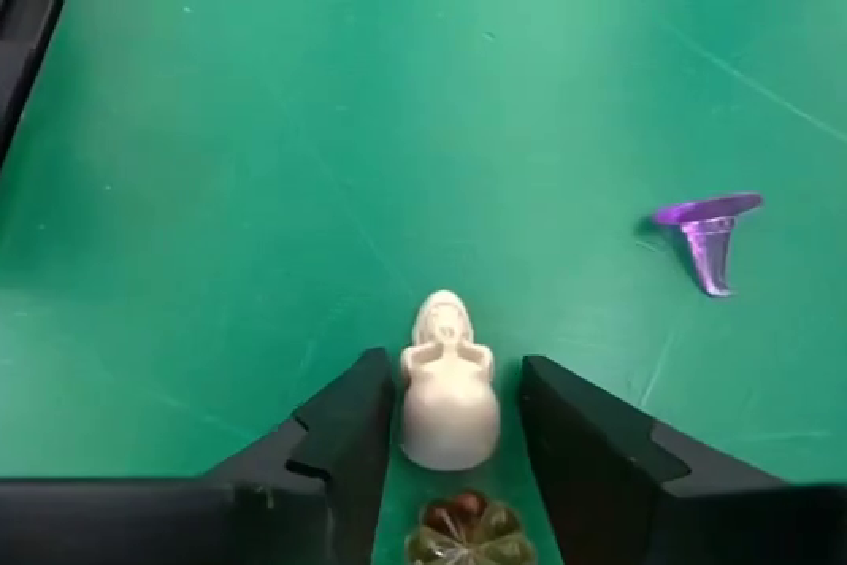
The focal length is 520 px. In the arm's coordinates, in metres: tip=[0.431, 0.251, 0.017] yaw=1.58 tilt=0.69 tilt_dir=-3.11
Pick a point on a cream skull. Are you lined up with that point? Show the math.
Cream skull: at (449, 389)
Going straight down, the gripper lands at: (461, 376)
Gap right in the picture ~ -0.004 m
Gap up in the picture ~ -0.006 m
Picture right, in the arm's axes = (cos(yaw), sin(yaw)) = (cos(1.58), sin(1.58)) = (-0.009, 1.000)
Picture up, in the arm's axes = (-sin(yaw), cos(yaw)) = (-1.000, -0.009)
Move = gap right * picture right + gap up * picture up = -0.004 * (-0.009, 1.000) + (-0.006) * (-1.000, -0.009) = (0.006, -0.004) m
Goal = tip + move = (0.431, 0.251) + (0.006, -0.004) = (0.437, 0.247) m
Distance to move = sqrt(0.006**2 + (-0.004)**2) = 0.007 m
Lined up (within 0.02 m)? 0.007 < 0.02, so yes
